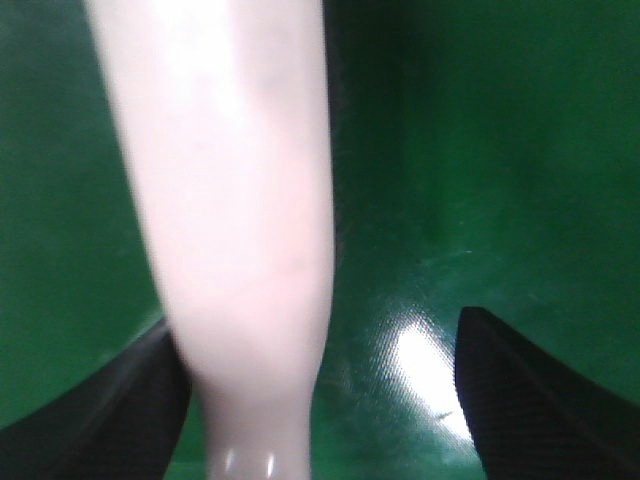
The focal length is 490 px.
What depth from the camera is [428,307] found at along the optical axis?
16.9 centimetres

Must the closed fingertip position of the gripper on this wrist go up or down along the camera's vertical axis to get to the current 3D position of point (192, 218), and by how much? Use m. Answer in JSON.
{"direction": "up", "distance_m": 0.031}

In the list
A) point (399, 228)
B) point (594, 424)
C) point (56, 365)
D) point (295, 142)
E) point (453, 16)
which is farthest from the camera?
point (56, 365)

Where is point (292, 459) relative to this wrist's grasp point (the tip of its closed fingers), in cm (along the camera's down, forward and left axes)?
(3.1, 0.8, 0.7)

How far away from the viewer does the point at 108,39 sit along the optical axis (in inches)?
3.52

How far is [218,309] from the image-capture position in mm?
105

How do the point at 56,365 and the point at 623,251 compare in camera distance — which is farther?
the point at 56,365

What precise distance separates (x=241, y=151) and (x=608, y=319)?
0.458 feet

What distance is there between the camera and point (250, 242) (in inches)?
3.96

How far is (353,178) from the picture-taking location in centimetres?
15.6

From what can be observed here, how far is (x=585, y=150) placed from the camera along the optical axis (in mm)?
147

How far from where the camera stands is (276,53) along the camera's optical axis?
90 millimetres

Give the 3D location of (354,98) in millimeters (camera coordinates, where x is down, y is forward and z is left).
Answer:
(-37, 147, -10)

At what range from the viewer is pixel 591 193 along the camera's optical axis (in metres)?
0.152

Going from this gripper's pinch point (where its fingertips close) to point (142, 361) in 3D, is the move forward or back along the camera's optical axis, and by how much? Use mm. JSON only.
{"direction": "back", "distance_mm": 29}

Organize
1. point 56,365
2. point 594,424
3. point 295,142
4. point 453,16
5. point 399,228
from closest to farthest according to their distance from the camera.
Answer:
point 594,424, point 295,142, point 453,16, point 399,228, point 56,365

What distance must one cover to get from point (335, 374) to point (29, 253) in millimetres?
116

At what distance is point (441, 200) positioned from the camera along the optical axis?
15.6 cm

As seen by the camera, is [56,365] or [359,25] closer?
[359,25]

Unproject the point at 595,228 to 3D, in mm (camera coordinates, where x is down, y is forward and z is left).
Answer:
(1, 155, -85)

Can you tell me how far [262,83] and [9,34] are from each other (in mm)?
105

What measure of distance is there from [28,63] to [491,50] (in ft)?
0.448

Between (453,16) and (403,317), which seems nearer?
(453,16)

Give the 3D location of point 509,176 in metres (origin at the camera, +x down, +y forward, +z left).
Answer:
(-0.015, 0.152, -0.057)

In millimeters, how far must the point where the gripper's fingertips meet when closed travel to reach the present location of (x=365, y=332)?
57

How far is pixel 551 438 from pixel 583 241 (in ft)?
0.328
